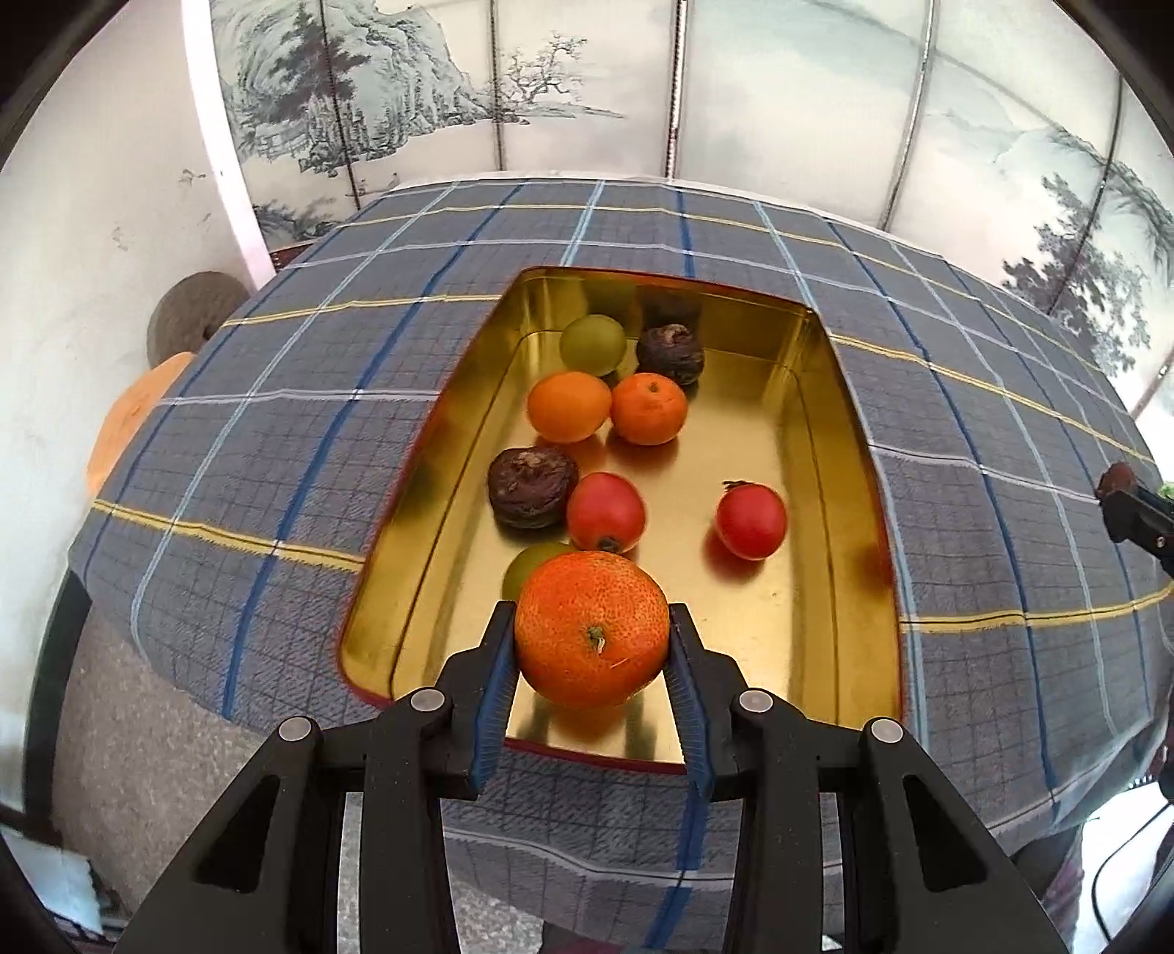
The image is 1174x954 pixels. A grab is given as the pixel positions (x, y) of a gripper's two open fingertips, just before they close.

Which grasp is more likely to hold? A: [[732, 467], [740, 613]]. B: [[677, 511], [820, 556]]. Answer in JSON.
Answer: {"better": "A", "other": "blocked"}

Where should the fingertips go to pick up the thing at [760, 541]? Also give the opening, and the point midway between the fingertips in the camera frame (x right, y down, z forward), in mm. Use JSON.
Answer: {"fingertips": [[693, 504], [795, 566]], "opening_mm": 54, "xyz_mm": [68, 17, 188]}

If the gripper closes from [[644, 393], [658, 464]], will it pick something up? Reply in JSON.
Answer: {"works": true}

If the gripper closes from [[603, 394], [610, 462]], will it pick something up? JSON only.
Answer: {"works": true}

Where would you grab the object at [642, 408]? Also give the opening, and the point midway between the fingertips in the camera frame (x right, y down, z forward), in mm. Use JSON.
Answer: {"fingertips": [[516, 434], [696, 434]], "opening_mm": 89, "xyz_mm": [9, -31, 219]}

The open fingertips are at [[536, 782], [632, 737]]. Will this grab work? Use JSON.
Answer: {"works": false, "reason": "slips"}

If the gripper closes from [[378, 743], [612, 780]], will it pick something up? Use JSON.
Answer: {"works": false, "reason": "finger_hits_object"}

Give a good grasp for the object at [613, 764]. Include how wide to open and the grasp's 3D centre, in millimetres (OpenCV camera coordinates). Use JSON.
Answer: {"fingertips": [[587, 799], [601, 724]], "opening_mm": 26, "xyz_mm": [2, 84, 126]}

